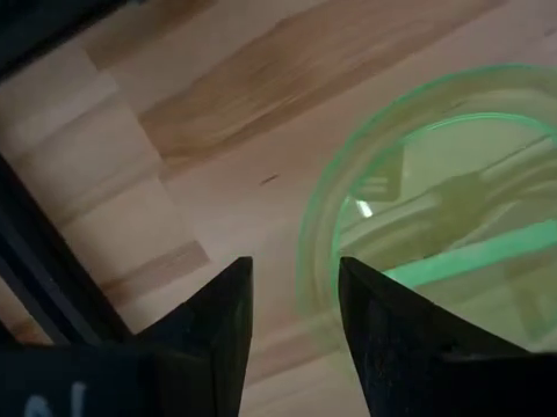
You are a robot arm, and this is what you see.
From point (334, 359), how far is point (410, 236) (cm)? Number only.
7.3
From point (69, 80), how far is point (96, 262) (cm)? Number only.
8.1
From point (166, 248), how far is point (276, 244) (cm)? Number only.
5.1
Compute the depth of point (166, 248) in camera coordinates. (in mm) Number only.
171
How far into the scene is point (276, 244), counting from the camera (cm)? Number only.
17.2
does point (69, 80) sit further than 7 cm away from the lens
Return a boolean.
true
